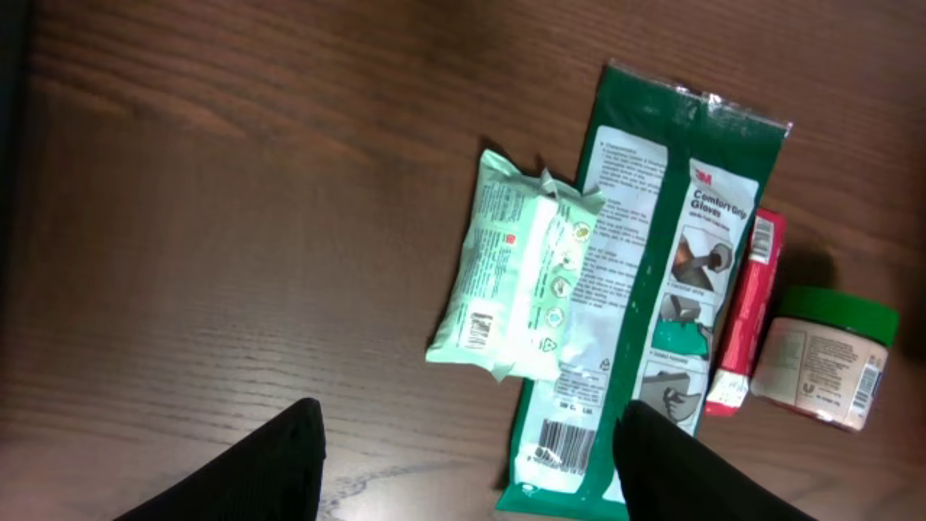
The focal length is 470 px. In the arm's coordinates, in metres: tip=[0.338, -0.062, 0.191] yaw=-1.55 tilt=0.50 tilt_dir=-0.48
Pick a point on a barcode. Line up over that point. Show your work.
Barcode: at (565, 447)
Where the gripper would land: (383, 308)
Gap right in the picture ≈ 0.116 m
Gap up in the picture ≈ -0.092 m
Picture right, in the arm's axes = (cos(yaw), sin(yaw)) = (cos(-1.55), sin(-1.55)) = (0.021, -1.000)
Picture up, in the arm's axes = (-sin(yaw), cos(yaw)) = (1.000, 0.021)
Move = gap right × picture right + gap up × picture up = 0.116 × (0.021, -1.000) + (-0.092) × (1.000, 0.021) = (-0.090, -0.118) m
Goal = tip + move = (0.338, -0.062) + (-0.090, -0.118) = (0.248, -0.180) m
Distance to move = √((-0.090)² + (-0.118)²) = 0.148 m
Lined up before the move (within 0.02 m)? 0.148 ≥ 0.02, so no
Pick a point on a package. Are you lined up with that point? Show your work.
Package: at (531, 225)
Where the gripper would land: (383, 308)
Gap right in the picture ≈ 0.083 m
Gap up in the picture ≈ 0.051 m
Picture right, in the arm's axes = (cos(yaw), sin(yaw)) = (cos(-1.55), sin(-1.55)) = (0.021, -1.000)
Picture up, in the arm's axes = (-sin(yaw), cos(yaw)) = (1.000, 0.021)
Move = gap right × picture right + gap up × picture up = 0.083 × (0.021, -1.000) + 0.051 × (1.000, 0.021) = (0.053, -0.082) m
Goal = tip + move = (0.338, -0.062) + (0.053, -0.082) = (0.391, -0.144) m
Distance to move = √(0.053² + (-0.082)²) = 0.098 m
Lined up (within 0.02 m)? 0.098 ≥ 0.02, so no
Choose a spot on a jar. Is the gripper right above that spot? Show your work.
Jar: at (834, 327)
Where the gripper would land: (383, 308)
Gap right in the picture ≈ 0.283 m
Gap up in the picture ≈ -0.013 m
Picture right, in the arm's axes = (cos(yaw), sin(yaw)) = (cos(-1.55), sin(-1.55)) = (0.021, -1.000)
Picture up, in the arm's axes = (-sin(yaw), cos(yaw)) = (1.000, 0.021)
Move = gap right × picture right + gap up × picture up = 0.283 × (0.021, -1.000) + (-0.013) × (1.000, 0.021) = (-0.007, -0.283) m
Goal = tip + move = (0.338, -0.062) + (-0.007, -0.283) = (0.331, -0.345) m
Distance to move = √((-0.007)² + (-0.283)²) = 0.283 m
Lined up (within 0.02 m)? 0.283 ≥ 0.02, so no
